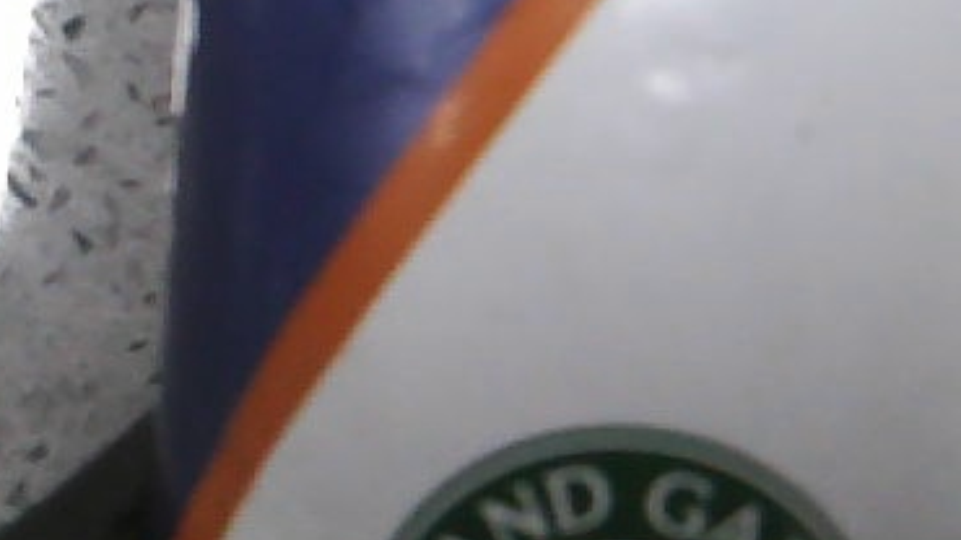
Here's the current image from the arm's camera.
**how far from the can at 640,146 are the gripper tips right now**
63 millimeters, roughly.

